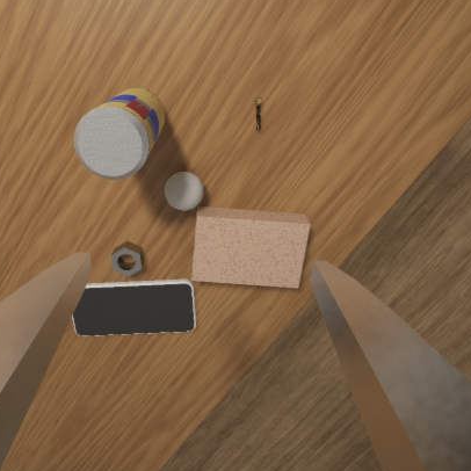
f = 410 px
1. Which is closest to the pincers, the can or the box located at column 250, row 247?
The can.
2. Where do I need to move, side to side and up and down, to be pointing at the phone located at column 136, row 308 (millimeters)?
82 mm left, 209 mm down.
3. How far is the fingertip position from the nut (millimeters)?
About 314 mm.
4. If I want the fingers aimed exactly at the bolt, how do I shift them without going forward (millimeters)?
52 mm right, 20 mm up.
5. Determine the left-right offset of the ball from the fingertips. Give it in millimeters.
21 mm left.
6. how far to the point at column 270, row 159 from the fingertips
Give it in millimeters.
About 280 mm.
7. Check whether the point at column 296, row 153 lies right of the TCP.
Yes.
